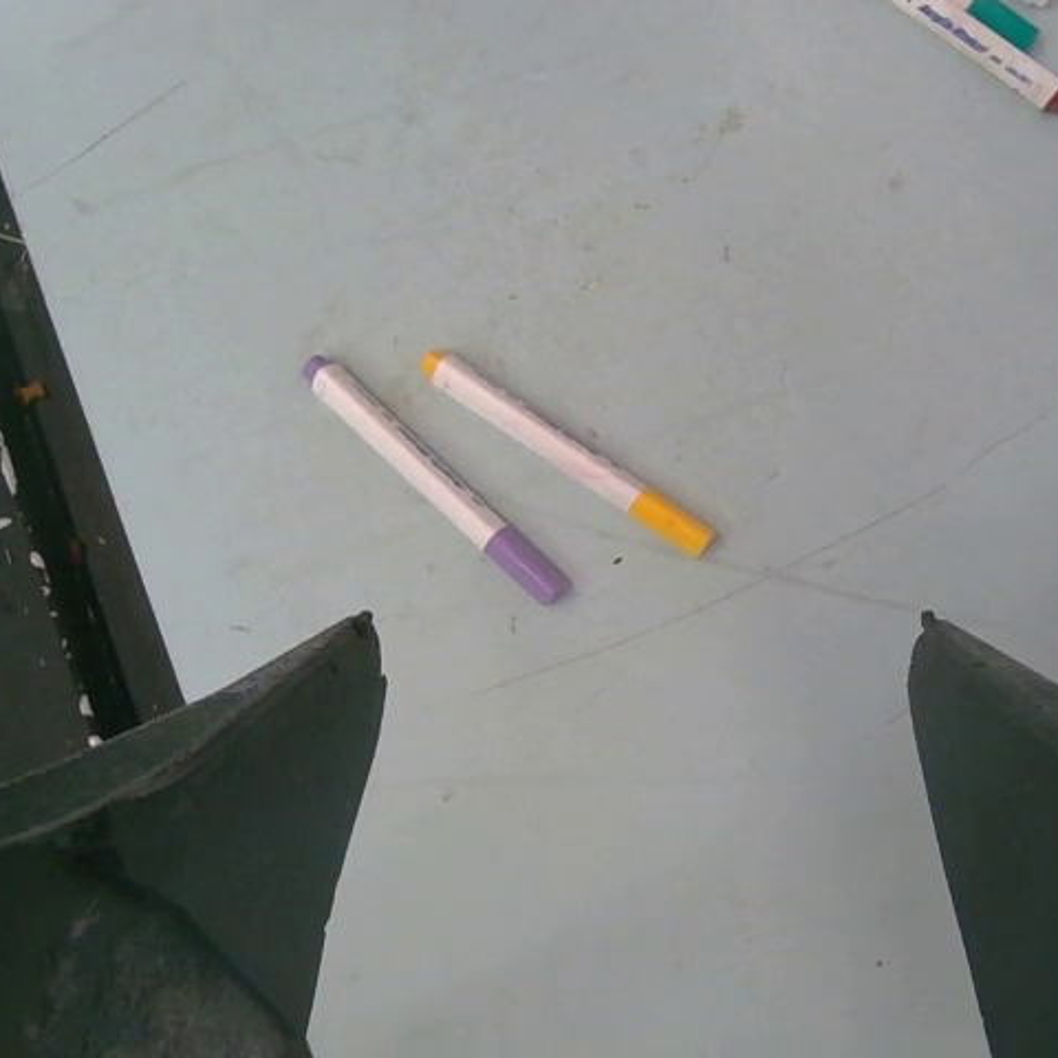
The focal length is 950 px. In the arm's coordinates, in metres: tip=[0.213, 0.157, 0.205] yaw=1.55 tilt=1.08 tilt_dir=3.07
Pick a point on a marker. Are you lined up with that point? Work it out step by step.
Marker: at (344, 395)
Where the gripper would land if lowered straight down: (592, 674)
Gap right in the picture: about -0.090 m
Gap up in the picture: about 0.097 m
Picture right, in the arm's axes = (cos(yaw), sin(yaw)) = (cos(1.55), sin(1.55)) = (0.021, 1.000)
Picture up, in the arm's axes = (-sin(yaw), cos(yaw)) = (-1.000, 0.021)
Move = gap right * picture right + gap up * picture up = -0.090 * (0.021, 1.000) + 0.097 * (-1.000, 0.021) = (-0.099, -0.088) m
Goal = tip + move = (0.213, 0.157) + (-0.099, -0.088) = (0.114, 0.069) m
Length of the move = sqrt((-0.099)^2 + (-0.088)^2) = 0.132 m
Lined up (within 0.02 m)? 0.132 >= 0.02, so no
